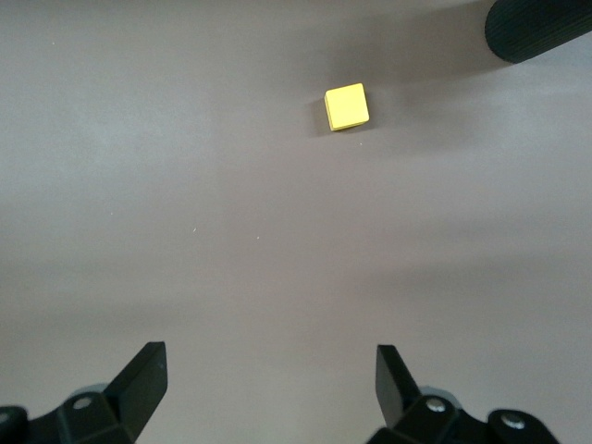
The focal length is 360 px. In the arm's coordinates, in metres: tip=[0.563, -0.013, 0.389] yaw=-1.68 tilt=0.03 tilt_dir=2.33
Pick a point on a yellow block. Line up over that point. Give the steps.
Yellow block: pixel (346, 105)
Going straight down, the gripper lands at: (293, 227)
Error right in the image ≈ 0.073 m
Error up in the image ≈ 0.169 m
Image right, in the arm's axes = (cos(yaw), sin(yaw)) = (cos(-1.68), sin(-1.68)) = (-0.109, -0.994)
Image up, in the arm's axes = (-sin(yaw), cos(yaw)) = (0.994, -0.109)
Move = error right * image right + error up * image up = 0.073 * (-0.109, -0.994) + 0.169 * (0.994, -0.109) = (0.160, -0.091) m
Target = tip + move = (0.563, -0.013) + (0.160, -0.091) = (0.723, -0.104) m
Length of the move = sqrt(0.160^2 + (-0.091)^2) = 0.184 m
Lined up already (within 0.02 m)? 0.184 >= 0.02, so no
